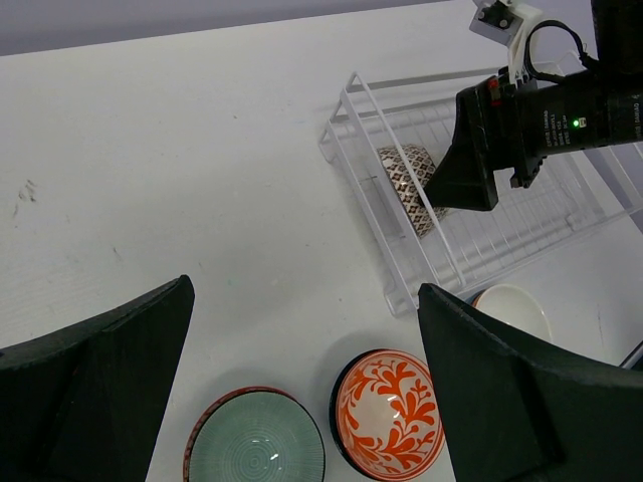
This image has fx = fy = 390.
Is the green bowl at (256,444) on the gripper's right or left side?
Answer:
left
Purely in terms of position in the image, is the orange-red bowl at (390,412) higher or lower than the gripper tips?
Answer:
lower
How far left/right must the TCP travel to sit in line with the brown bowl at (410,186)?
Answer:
9cm right
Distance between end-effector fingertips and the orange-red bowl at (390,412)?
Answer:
~32cm
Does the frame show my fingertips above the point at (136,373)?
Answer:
yes
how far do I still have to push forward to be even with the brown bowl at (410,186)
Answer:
~22cm
